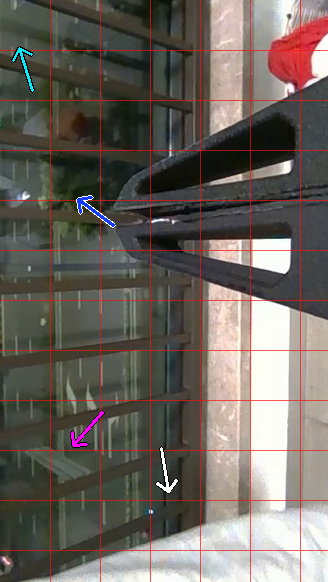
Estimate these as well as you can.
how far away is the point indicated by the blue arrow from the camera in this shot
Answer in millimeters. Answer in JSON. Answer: {"value_mm": 993}
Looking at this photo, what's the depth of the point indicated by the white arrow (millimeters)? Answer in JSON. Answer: {"value_mm": 1226}
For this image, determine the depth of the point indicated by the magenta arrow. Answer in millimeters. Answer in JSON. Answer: {"value_mm": 1023}
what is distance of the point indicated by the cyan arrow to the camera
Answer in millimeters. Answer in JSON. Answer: {"value_mm": 888}
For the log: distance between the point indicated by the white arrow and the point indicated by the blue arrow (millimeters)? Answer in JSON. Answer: {"value_mm": 696}
